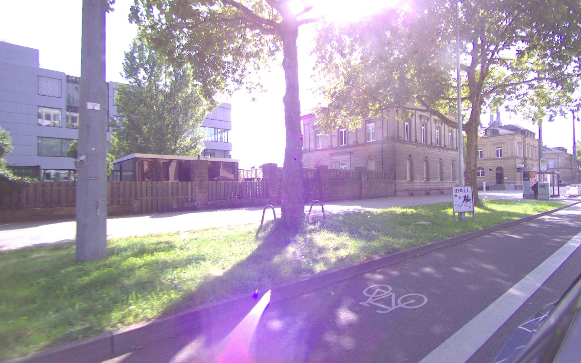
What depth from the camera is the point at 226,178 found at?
18.1 m

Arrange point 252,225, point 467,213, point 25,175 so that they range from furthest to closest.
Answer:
point 25,175, point 467,213, point 252,225

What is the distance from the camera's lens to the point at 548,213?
1414 cm

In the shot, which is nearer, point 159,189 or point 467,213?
point 467,213

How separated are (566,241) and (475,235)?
6.19 ft

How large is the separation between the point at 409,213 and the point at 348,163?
1982cm

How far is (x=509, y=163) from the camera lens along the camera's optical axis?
56.8 metres

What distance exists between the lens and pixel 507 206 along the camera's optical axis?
640 inches

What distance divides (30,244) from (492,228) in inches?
488

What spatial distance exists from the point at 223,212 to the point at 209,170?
4.35m

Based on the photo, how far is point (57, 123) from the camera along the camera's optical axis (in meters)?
40.5

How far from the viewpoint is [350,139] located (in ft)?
106

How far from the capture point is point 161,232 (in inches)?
332

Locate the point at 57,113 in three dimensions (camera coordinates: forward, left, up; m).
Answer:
(40.51, 30.90, 8.33)

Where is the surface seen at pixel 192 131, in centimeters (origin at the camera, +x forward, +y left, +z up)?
(2685, 845, 405)

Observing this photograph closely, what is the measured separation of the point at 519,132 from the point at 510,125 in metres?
5.35

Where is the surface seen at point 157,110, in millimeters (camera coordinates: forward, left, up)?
(24253, 10413, 5230)

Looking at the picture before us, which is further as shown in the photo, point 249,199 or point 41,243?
point 249,199

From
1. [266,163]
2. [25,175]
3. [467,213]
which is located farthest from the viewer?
[266,163]

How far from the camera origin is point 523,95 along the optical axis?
21.4 metres

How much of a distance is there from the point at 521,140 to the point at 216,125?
188 ft

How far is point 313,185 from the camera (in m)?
21.1

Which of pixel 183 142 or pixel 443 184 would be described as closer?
pixel 183 142
